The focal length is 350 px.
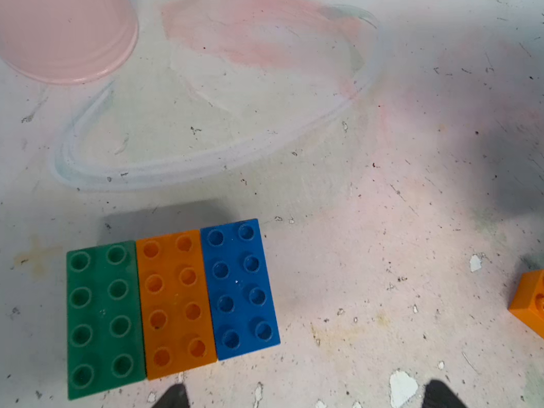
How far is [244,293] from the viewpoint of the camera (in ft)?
0.61

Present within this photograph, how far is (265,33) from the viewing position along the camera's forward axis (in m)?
0.28

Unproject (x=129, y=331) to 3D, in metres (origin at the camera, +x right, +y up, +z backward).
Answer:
(-0.066, -0.056, -0.175)

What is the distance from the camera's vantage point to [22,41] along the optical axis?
0.22 metres

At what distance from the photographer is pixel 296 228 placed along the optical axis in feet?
0.78

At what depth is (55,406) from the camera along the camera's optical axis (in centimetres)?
19.9

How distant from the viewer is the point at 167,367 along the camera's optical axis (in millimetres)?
172

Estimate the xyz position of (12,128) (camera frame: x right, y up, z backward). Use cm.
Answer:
(-16.5, 4.7, -24.1)

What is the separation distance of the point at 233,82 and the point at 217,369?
0.610ft

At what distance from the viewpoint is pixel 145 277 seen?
183mm

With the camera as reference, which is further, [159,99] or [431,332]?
[159,99]

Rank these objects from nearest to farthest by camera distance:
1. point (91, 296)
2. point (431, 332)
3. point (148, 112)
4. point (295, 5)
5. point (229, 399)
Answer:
1. point (91, 296)
2. point (229, 399)
3. point (431, 332)
4. point (148, 112)
5. point (295, 5)

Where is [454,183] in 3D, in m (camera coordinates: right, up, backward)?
(0.145, 0.014, -0.260)

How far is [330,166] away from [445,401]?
18.7 centimetres

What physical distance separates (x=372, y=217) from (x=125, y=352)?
16.8 centimetres

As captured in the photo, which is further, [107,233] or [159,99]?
[159,99]

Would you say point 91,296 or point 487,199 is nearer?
point 91,296

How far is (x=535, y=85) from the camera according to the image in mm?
299

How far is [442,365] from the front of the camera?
0.22 m

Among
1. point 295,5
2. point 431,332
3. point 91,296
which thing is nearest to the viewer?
point 91,296

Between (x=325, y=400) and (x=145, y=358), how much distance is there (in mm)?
107

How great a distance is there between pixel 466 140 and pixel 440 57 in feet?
0.26

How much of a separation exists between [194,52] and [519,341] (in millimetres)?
309
